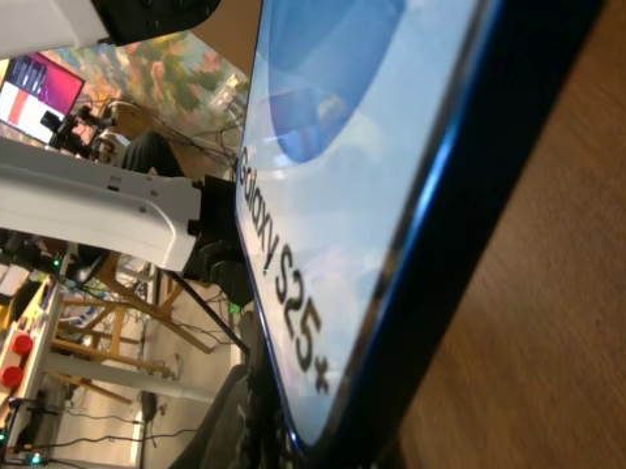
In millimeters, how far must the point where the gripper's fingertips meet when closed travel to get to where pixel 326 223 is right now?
43

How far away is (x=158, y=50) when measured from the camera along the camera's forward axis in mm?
2275

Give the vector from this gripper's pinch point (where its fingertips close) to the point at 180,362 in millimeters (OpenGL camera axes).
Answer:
(-674, -627, -2029)

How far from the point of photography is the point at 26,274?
54.63 inches

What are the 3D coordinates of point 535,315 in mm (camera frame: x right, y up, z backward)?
(146, -54, -293)

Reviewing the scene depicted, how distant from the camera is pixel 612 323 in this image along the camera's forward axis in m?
0.26

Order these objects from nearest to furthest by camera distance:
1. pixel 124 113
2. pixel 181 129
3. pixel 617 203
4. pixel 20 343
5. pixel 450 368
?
pixel 617 203 < pixel 450 368 < pixel 20 343 < pixel 124 113 < pixel 181 129

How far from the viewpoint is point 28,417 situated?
1.08m

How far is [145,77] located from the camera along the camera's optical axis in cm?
238.5

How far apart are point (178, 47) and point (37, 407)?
1920mm

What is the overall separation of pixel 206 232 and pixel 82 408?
285.4cm

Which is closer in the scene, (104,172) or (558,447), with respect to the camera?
(558,447)

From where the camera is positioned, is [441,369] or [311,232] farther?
[441,369]

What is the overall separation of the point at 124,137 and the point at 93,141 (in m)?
0.17

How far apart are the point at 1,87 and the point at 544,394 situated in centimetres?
250.4

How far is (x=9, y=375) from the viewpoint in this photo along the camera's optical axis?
113.8 centimetres

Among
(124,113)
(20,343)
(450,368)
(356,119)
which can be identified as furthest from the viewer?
(124,113)

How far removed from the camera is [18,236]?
1.31 m

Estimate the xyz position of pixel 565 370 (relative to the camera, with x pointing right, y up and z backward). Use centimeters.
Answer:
(15.1, -8.2, -26.9)

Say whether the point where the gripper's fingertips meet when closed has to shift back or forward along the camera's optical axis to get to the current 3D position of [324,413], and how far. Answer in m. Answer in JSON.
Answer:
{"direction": "back", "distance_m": 0.032}

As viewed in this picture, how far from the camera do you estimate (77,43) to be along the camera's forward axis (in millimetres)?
200

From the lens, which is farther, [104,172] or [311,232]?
[104,172]

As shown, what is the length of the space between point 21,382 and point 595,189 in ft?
4.61

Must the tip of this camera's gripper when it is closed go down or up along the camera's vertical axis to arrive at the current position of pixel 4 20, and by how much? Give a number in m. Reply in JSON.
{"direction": "up", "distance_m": 0.137}

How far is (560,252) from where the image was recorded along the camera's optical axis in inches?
11.77

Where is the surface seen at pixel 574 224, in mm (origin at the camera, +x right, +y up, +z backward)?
(174, 7, -299)

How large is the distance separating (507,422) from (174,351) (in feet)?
7.22
